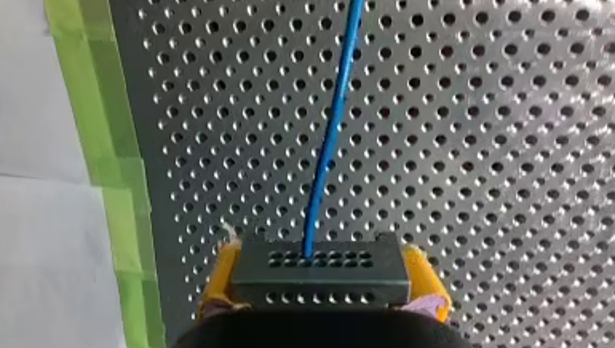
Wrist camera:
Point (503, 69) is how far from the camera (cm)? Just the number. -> 32.0
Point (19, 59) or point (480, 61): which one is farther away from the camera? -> point (19, 59)
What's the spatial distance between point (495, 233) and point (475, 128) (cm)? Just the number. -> 8.6
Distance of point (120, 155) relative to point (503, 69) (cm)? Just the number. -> 29.6
